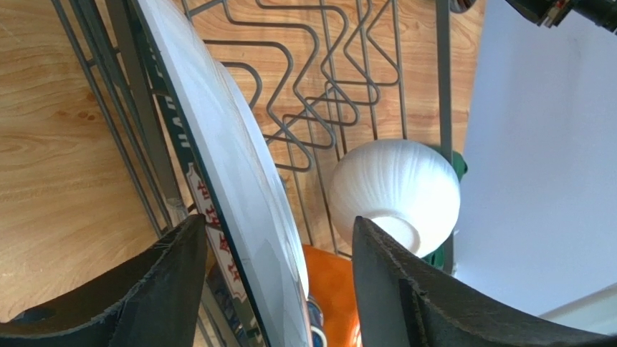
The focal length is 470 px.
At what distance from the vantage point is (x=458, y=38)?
0.70m

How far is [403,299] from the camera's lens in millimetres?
84

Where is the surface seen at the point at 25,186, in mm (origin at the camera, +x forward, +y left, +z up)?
(227, 144, -7)

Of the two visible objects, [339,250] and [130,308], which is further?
[339,250]

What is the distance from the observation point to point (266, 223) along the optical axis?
0.380 ft

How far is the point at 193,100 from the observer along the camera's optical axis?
0.366 feet

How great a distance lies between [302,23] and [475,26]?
1.515 feet

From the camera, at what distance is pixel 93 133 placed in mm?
253

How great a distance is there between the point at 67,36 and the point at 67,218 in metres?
0.10

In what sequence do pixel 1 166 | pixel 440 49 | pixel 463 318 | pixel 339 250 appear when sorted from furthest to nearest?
pixel 339 250 > pixel 440 49 > pixel 1 166 > pixel 463 318

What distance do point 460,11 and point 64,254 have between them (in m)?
0.54

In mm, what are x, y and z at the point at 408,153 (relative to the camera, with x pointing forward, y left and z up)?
(391, -82, 17)

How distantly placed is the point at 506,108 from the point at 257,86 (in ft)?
2.00

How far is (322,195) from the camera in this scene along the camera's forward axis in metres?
0.47

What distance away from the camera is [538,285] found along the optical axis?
84.9 cm

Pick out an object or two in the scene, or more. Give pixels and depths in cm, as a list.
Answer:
- white plate (236, 175): 11.3 cm

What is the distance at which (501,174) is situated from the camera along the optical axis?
851mm

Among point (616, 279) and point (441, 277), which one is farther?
point (616, 279)
